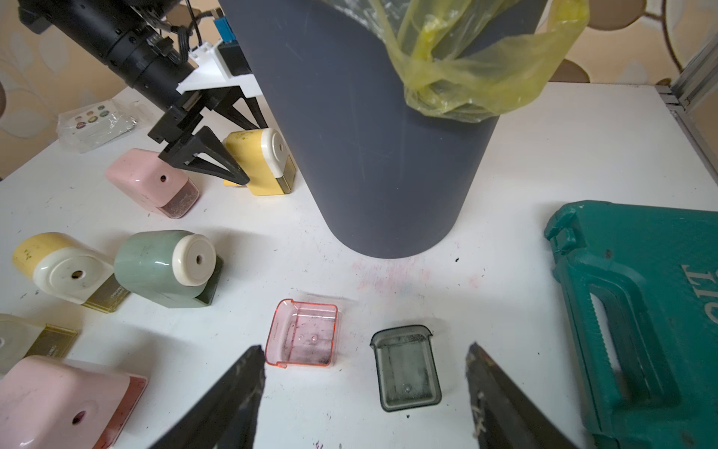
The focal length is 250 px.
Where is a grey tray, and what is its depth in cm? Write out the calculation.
Pixel: (406, 369)
Endpoints: (377, 372), (434, 362)
Apparent size = sqrt((434 - 377)^2 + (372 - 362)^2) = 58 px
Real size: about 5.5 cm
Depth = focal length * real size / apparent size = 250 * 5.5 / 58 = 23.7 cm
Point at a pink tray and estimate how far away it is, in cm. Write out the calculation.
Pixel: (301, 333)
Endpoints: (269, 331), (335, 340)
Apparent size = sqrt((335 - 269)^2 + (340 - 331)^2) = 67 px
Real size: about 7.3 cm
Depth = focal length * real size / apparent size = 250 * 7.3 / 67 = 27.2 cm
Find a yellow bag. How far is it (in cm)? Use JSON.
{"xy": [477, 58], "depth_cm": 10.6}
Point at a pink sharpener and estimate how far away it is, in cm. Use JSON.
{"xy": [150, 180], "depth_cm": 31.9}
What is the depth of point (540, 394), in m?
0.22
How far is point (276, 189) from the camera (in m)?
0.36
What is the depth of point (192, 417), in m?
0.06
